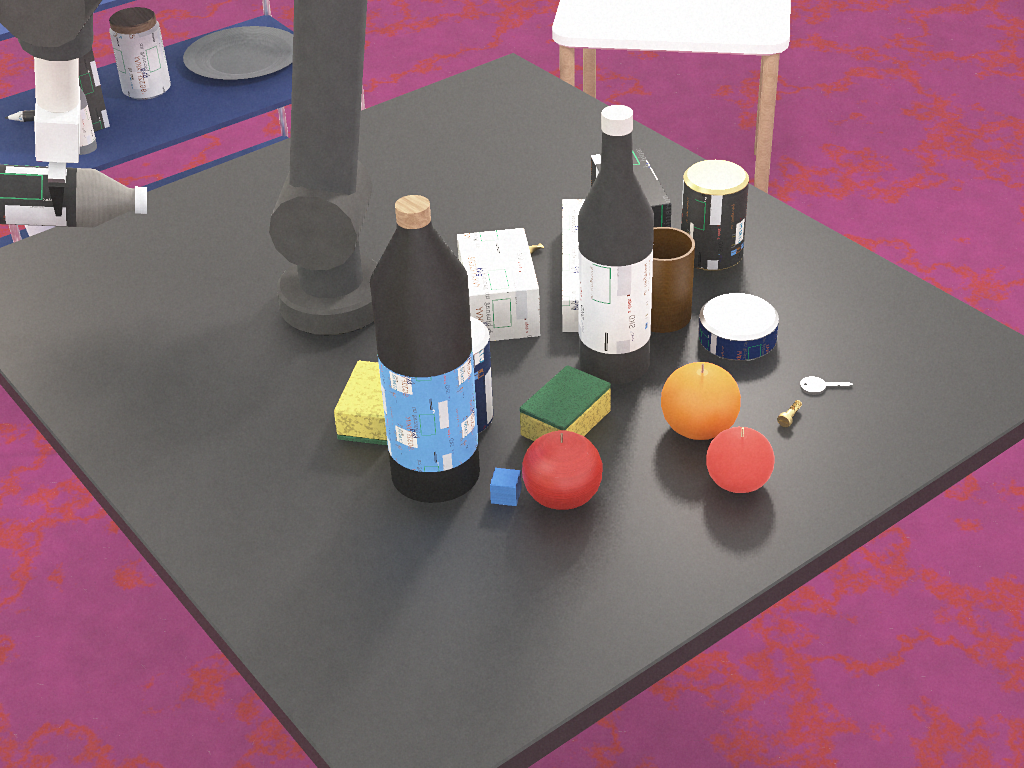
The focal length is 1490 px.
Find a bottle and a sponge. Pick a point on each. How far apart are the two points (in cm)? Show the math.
Bottle: at (79, 197), depth ≈ 162.7 cm
Sponge: at (362, 407), depth ≈ 150.4 cm
Offset across the image ≈ 39.3 cm
Depth offset = 162.7 - 150.4 = 12.3 cm
Total distance = √(offset across the image² + depth offset²) = √(39.3² + 12.3²) = 41.2 cm
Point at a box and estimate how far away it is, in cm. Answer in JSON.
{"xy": [501, 282], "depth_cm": 162.2}
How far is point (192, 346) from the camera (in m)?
1.658
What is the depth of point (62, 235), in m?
1.846
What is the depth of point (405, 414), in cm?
138.4
